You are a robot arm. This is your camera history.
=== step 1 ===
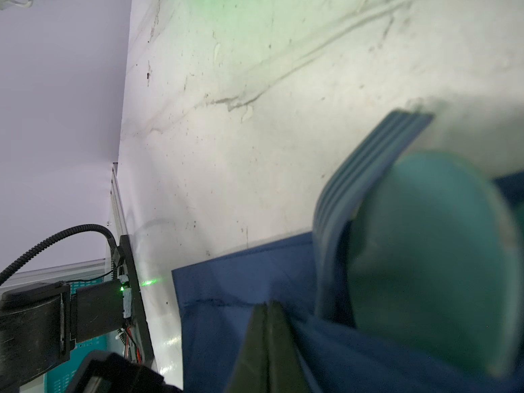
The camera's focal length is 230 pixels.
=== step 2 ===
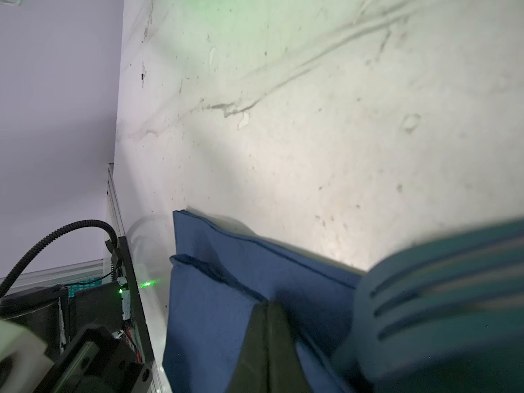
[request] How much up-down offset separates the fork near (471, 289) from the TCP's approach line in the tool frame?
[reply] Up: 4.6 cm
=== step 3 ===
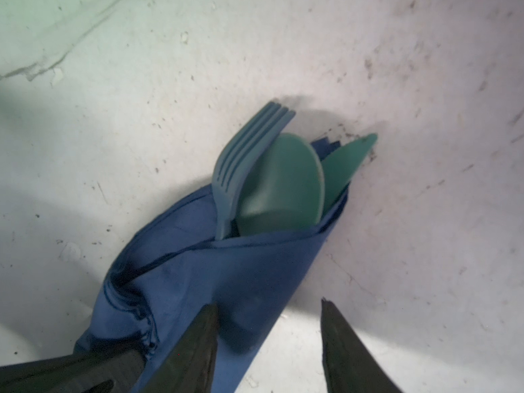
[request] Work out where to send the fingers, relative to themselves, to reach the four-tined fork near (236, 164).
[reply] Left: 1.0 cm, up: 5.4 cm, forward: 2.1 cm
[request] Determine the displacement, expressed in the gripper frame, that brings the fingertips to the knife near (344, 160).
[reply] Right: 3.2 cm, up: 5.6 cm, forward: 2.1 cm
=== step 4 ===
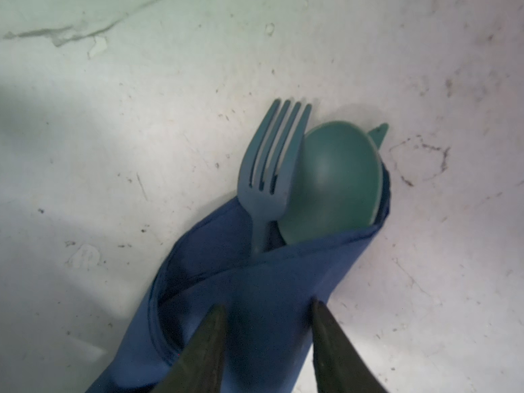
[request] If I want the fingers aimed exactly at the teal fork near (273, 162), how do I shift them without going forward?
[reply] Right: 0.4 cm, up: 5.4 cm
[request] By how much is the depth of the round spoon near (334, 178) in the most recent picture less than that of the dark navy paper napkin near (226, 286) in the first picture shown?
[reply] 3.8 cm
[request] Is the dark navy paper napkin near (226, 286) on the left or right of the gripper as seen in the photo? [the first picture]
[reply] Left
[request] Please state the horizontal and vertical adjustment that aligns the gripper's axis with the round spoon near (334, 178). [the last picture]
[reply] Right: 2.8 cm, up: 5.0 cm
